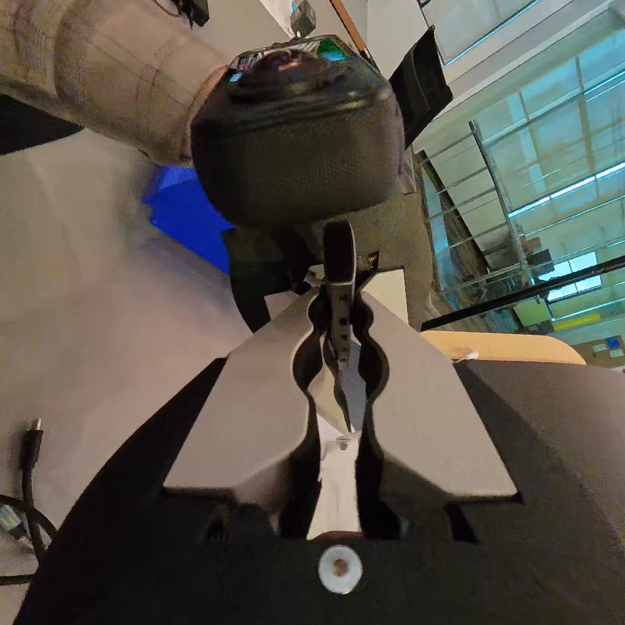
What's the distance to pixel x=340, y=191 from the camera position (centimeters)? 7.3
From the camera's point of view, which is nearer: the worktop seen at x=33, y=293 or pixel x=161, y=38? pixel x=161, y=38
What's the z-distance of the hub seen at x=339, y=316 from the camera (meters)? 0.125
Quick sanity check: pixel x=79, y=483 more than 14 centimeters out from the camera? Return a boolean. true
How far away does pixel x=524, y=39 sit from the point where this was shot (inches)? 161.8
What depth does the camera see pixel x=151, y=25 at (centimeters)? 21.8
